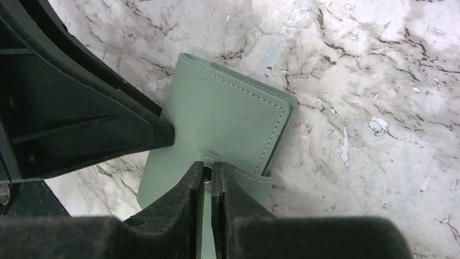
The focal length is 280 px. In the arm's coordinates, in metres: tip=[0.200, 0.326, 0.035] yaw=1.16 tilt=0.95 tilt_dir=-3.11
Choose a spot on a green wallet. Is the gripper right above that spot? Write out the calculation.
Green wallet: at (227, 112)
Where the gripper would land: (231, 161)
Gap right in the image ≈ 0.007 m
Gap up in the image ≈ 0.028 m
Image right, in the arm's axes = (cos(yaw), sin(yaw)) = (cos(1.16), sin(1.16)) = (0.399, 0.917)
Image up, in the arm's axes = (-sin(yaw), cos(yaw)) = (-0.917, 0.399)
Move = gap right × image right + gap up × image up = 0.007 × (0.399, 0.917) + 0.028 × (-0.917, 0.399) = (-0.023, 0.018) m
Target = tip + move = (0.200, 0.326) + (-0.023, 0.018) = (0.177, 0.344) m
Distance to move = √((-0.023)² + 0.018²) = 0.029 m
Lined up (within 0.02 m)? 0.029 ≥ 0.02, so no
